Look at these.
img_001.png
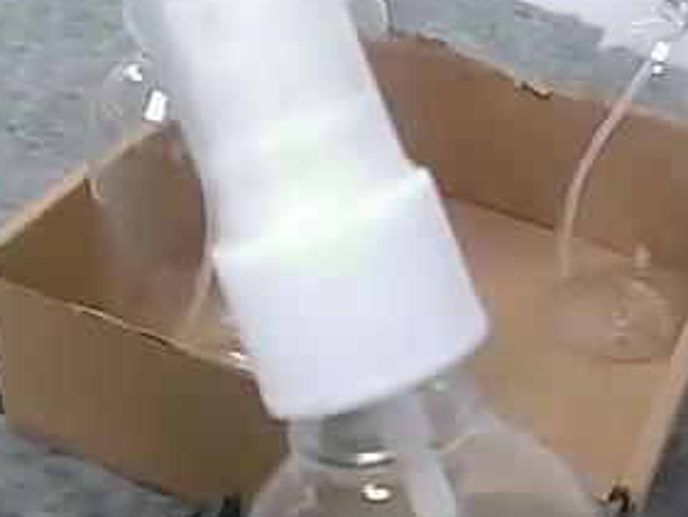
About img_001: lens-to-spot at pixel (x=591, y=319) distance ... 0.32 m
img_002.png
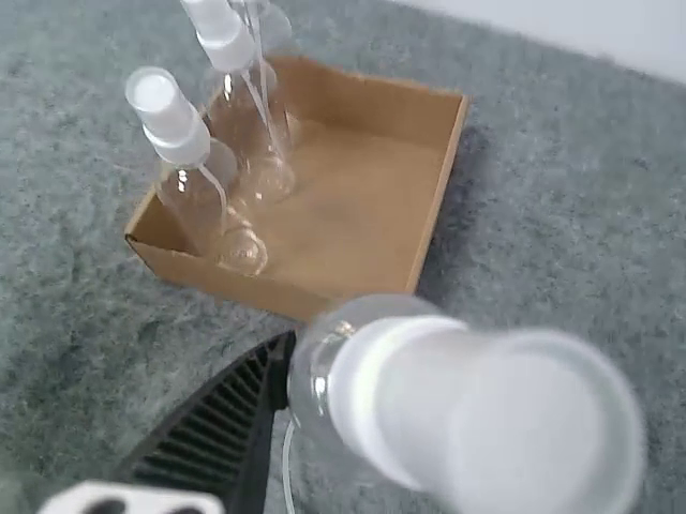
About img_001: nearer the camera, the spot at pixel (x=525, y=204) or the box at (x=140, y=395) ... the box at (x=140, y=395)
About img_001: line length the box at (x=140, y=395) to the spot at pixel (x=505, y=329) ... 0.12 m
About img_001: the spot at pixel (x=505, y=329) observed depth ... 0.32 m
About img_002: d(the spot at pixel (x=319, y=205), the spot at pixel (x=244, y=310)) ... 0.09 m
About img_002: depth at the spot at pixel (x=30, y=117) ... 0.37 m
